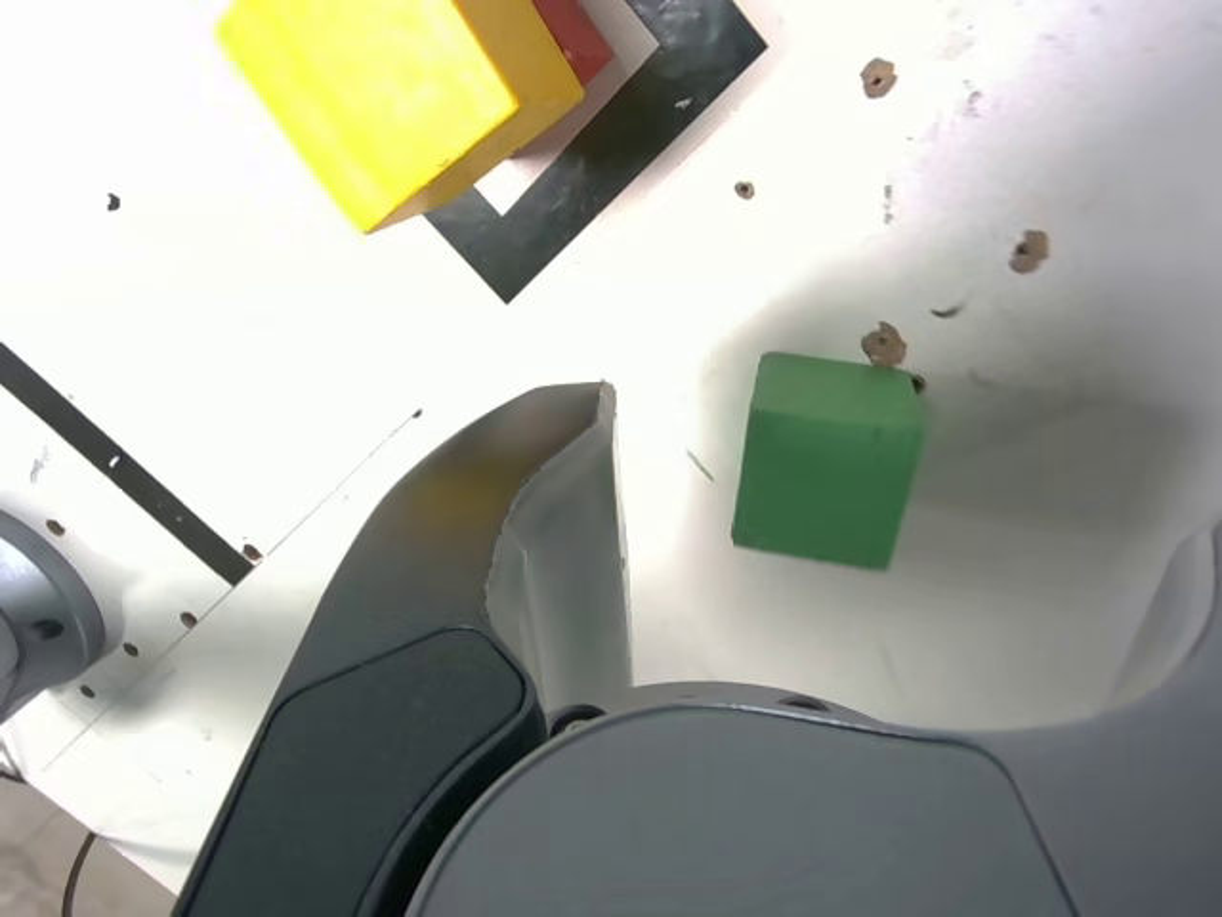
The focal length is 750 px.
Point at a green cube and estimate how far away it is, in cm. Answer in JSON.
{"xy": [827, 461], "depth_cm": 17.7}
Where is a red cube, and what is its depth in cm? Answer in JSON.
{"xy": [577, 35], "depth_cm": 18.3}
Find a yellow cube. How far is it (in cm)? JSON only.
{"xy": [382, 96], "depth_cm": 12.1}
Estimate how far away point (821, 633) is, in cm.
25.0
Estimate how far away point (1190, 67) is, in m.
0.157
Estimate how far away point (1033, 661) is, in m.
0.233
